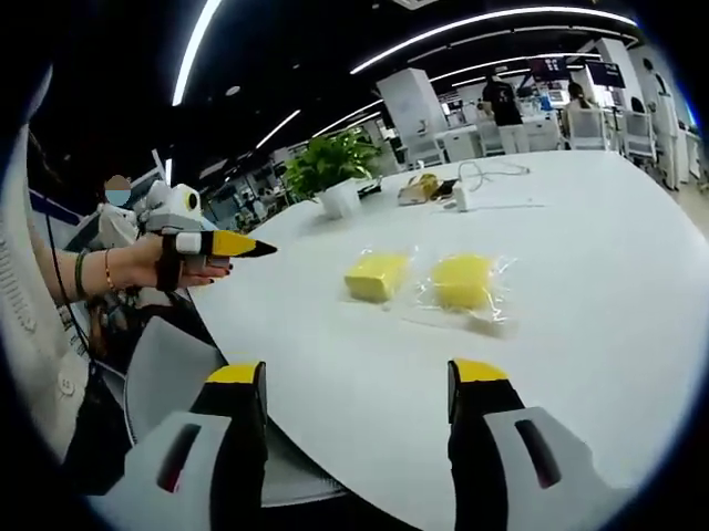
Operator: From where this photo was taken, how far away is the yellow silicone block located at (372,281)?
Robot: 36.2 cm or so.
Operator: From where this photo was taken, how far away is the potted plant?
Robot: 72.9 cm or so.
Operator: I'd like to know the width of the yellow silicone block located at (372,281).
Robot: My estimate is 9.4 cm.
